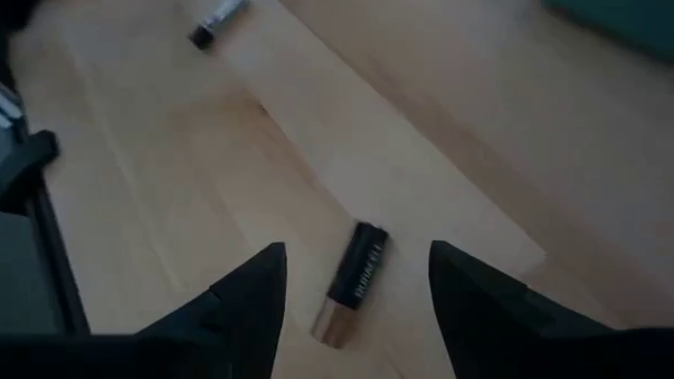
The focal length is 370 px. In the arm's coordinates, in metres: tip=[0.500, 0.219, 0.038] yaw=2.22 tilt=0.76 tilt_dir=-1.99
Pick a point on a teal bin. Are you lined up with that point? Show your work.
Teal bin: at (630, 11)
Going straight down, the gripper lands at: (390, 264)
Offset right in the image ≈ 0.088 m
Offset up in the image ≈ 0.078 m
Image right, in the arm's axes = (cos(yaw), sin(yaw)) = (cos(2.22), sin(2.22)) = (-0.605, 0.797)
Image up, in the arm's axes = (-sin(yaw), cos(yaw)) = (-0.797, -0.605)
Move = offset right * image right + offset up * image up = 0.088 * (-0.605, 0.797) + 0.078 * (-0.797, -0.605) = (-0.115, 0.023) m
Target = tip + move = (0.500, 0.219) + (-0.115, 0.023) = (0.385, 0.242) m
Distance to move = sqrt((-0.115)^2 + 0.023^2) = 0.117 m
Lined up (within 0.02 m)? 0.117 >= 0.02, so no
